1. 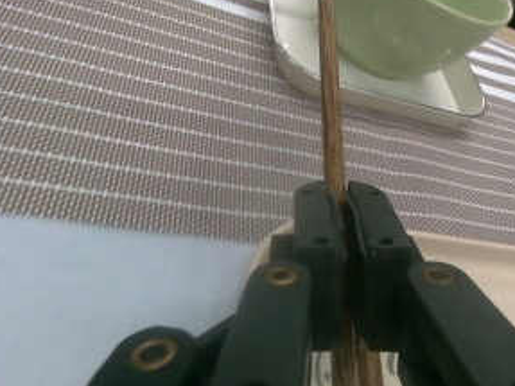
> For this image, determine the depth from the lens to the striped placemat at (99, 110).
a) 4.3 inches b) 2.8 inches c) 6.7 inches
c) 6.7 inches
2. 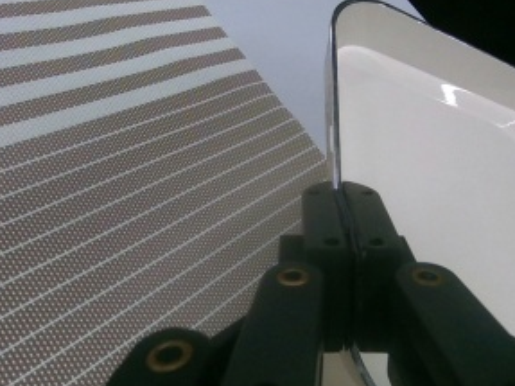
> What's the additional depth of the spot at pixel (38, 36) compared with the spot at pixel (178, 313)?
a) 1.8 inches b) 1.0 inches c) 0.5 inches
a) 1.8 inches
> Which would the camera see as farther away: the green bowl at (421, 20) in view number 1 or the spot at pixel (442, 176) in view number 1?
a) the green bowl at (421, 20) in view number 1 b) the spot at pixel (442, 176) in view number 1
b) the spot at pixel (442, 176) in view number 1
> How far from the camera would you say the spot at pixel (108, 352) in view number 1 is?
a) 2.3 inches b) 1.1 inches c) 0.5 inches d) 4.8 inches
d) 4.8 inches
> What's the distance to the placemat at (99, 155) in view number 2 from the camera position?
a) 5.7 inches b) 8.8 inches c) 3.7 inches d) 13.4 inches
b) 8.8 inches
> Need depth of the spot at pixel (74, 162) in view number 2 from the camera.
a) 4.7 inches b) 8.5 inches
b) 8.5 inches
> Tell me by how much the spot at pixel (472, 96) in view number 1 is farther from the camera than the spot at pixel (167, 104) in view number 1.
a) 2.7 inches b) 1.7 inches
a) 2.7 inches
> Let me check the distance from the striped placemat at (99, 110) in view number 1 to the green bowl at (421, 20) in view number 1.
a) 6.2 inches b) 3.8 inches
a) 6.2 inches
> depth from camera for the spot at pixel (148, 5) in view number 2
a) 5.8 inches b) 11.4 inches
b) 11.4 inches
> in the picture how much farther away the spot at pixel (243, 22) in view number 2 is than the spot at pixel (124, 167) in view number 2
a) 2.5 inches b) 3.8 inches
b) 3.8 inches
